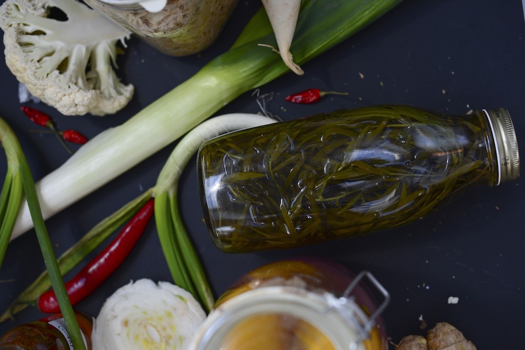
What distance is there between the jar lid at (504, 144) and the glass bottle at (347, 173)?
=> A string stretched from the jar lid at (504, 144) to the glass bottle at (347, 173) would measure 9.5 centimeters.
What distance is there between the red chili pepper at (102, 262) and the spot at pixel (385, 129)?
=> A string stretched from the red chili pepper at (102, 262) to the spot at pixel (385, 129) would measure 22.3 centimeters.
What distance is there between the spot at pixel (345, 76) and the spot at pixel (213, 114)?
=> A string stretched from the spot at pixel (345, 76) to the spot at pixel (213, 114) would measure 9.9 centimeters.
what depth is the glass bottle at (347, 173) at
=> The camera sees the glass bottle at (347, 173) at a depth of 43.0 centimeters.
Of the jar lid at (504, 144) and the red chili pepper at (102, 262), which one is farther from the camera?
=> Measured from the camera, the farther of the red chili pepper at (102, 262) and the jar lid at (504, 144) is the red chili pepper.
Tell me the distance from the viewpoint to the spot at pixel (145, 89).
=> Along the camera's viewing axis, the spot at pixel (145, 89) is 51.9 centimeters out.
